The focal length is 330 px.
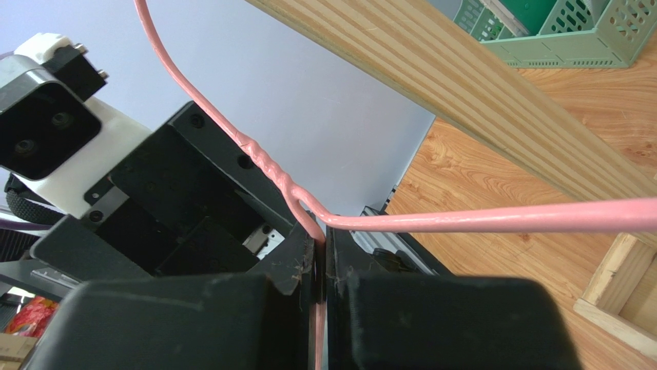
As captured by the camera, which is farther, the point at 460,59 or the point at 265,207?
the point at 460,59

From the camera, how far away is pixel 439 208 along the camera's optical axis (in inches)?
25.80

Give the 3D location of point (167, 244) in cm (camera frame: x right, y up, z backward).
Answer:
(-8.7, -3.4, -18.2)

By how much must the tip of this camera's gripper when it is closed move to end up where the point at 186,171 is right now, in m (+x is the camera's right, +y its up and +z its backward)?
(-0.076, 0.024, -0.035)

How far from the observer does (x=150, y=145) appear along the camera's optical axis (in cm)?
17.5

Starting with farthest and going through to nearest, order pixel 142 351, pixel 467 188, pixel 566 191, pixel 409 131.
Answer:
pixel 409 131 > pixel 467 188 > pixel 566 191 > pixel 142 351

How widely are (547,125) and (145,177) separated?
0.259 meters

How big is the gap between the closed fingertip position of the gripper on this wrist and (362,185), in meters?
0.709

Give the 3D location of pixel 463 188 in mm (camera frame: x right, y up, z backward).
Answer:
(261, -9, -619)

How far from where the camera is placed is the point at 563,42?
1.497ft

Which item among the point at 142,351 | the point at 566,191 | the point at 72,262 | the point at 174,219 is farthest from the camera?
the point at 566,191

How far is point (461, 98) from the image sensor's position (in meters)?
0.202

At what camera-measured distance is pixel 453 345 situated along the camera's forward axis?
3.0cm

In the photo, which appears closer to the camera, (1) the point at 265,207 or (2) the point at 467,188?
(1) the point at 265,207

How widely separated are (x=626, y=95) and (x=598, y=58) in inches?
2.59

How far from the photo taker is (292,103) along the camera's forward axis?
0.742 meters

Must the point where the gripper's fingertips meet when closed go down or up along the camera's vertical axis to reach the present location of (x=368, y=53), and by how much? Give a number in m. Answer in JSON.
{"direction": "up", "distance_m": 0.087}

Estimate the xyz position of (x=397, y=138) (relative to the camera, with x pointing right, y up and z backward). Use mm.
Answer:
(183, 113, -829)

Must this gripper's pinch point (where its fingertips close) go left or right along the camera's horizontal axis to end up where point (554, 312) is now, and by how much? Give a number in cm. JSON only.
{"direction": "right", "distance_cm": 2.3}

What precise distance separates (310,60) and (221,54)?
18.6 cm

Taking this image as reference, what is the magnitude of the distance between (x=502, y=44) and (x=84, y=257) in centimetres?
62.5

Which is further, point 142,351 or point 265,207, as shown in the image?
point 265,207

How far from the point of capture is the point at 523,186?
51.3 cm

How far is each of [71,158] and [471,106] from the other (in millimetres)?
228

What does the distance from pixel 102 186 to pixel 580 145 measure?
0.317m

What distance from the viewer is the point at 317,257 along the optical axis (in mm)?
107

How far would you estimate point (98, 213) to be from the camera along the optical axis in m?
0.169
